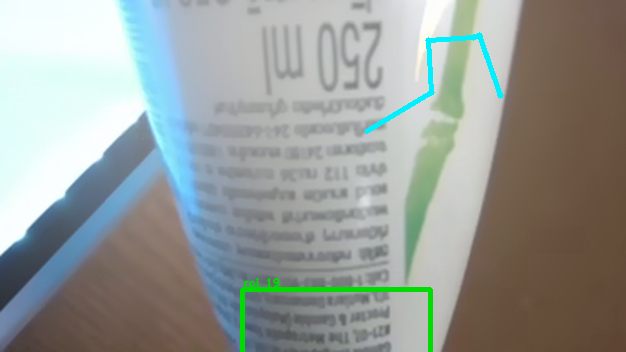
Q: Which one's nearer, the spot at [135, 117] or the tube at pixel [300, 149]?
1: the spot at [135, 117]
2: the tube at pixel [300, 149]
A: 2
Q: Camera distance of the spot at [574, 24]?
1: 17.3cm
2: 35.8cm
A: 1
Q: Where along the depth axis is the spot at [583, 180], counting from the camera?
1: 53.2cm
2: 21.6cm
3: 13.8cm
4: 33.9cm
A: 2
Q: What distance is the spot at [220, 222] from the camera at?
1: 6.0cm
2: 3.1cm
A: 1
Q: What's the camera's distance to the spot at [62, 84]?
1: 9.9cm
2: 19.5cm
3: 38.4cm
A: 1
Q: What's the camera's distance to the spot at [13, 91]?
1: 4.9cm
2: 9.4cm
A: 2
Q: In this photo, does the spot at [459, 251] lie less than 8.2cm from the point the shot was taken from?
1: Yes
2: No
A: 1
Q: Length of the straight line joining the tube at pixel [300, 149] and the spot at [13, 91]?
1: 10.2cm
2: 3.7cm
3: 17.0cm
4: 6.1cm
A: 4
